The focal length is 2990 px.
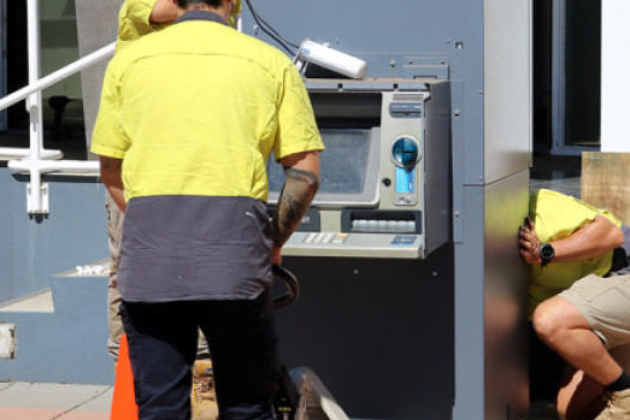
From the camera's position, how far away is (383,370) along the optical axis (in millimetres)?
10402

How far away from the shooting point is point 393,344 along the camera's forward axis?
34.0 feet

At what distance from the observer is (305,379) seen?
933 centimetres

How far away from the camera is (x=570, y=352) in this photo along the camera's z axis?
10745mm

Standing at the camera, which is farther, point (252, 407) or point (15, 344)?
point (15, 344)

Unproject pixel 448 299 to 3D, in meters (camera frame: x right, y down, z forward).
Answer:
(0.46, 0.30, 10.23)

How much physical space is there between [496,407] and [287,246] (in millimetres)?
1378

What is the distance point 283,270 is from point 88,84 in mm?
5839

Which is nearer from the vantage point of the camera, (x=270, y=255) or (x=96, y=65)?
(x=270, y=255)

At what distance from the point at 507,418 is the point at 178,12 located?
6.43ft

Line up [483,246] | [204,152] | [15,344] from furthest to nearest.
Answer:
[15,344] > [483,246] > [204,152]

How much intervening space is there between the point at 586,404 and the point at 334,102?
2.21 meters

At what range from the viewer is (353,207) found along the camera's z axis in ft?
31.4

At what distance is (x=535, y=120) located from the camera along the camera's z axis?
1905 cm

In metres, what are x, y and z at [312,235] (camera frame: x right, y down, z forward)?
(-0.01, 0.08, 9.58)

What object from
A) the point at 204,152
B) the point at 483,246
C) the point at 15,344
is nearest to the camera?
the point at 204,152

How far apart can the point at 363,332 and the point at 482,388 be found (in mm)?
499

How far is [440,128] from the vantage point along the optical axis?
390 inches

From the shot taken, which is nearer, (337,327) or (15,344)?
(337,327)

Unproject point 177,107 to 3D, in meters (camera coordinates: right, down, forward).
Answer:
(-0.36, -0.27, 7.86)

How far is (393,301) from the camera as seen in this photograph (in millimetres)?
10347

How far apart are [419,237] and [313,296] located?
1101 mm

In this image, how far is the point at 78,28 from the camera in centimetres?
1444
